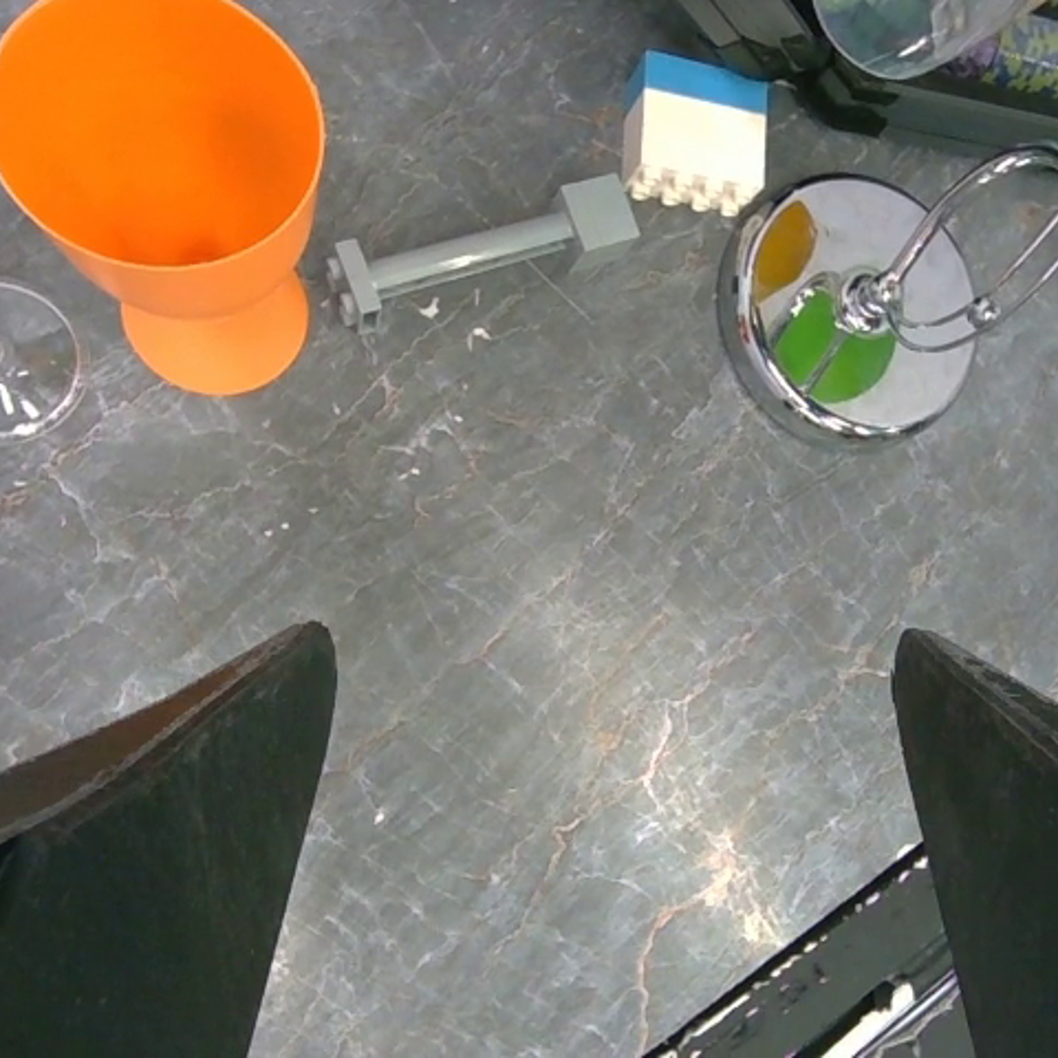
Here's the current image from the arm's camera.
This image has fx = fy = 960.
### dist the orange cup at column 150, row 109 to the blue-white block at column 695, row 122 in mm?
250 mm

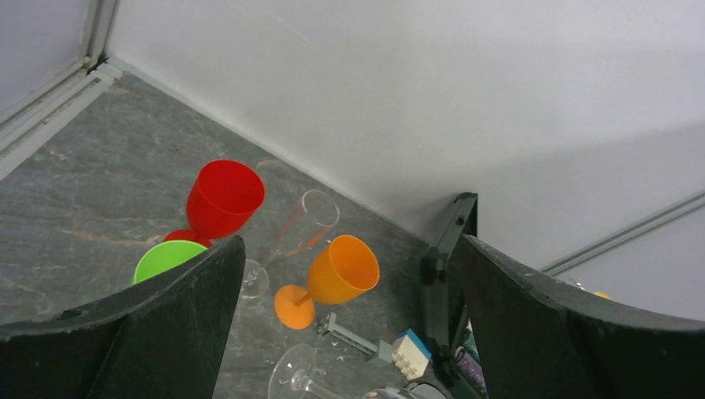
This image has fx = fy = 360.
### dist the blue-and-white block at column 410, row 355 to the red goblet at column 226, row 197 in mm?
421 mm

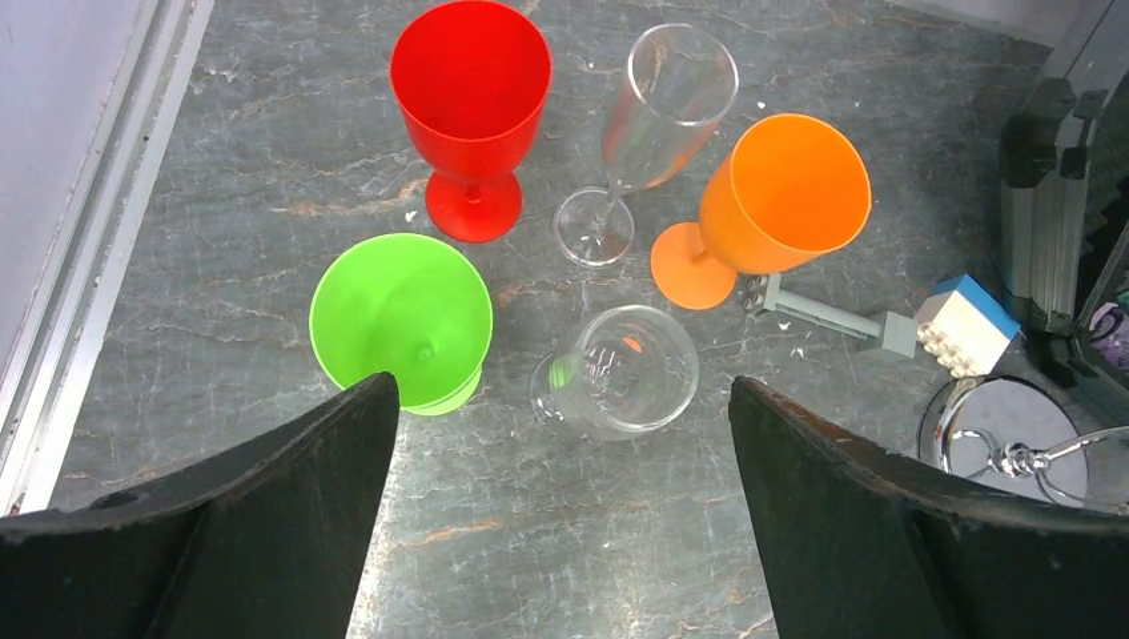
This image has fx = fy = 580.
### dist the orange goblet at column 786, row 199 to the blue-and-white block at column 965, row 326 in mm?
226 mm

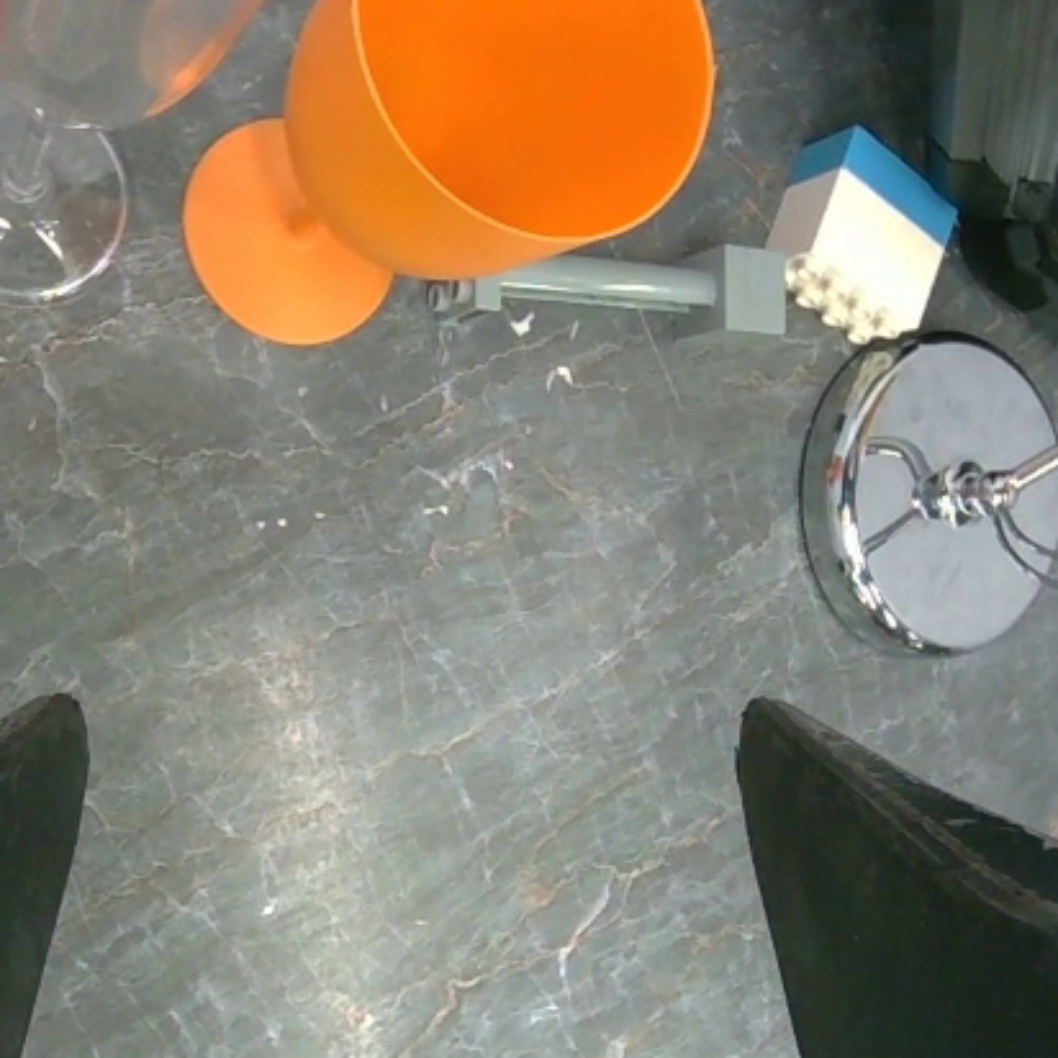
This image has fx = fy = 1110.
### dist the blue-white block at column 864, row 216 to the orange goblet at column 499, row 93 in mm?
218 mm

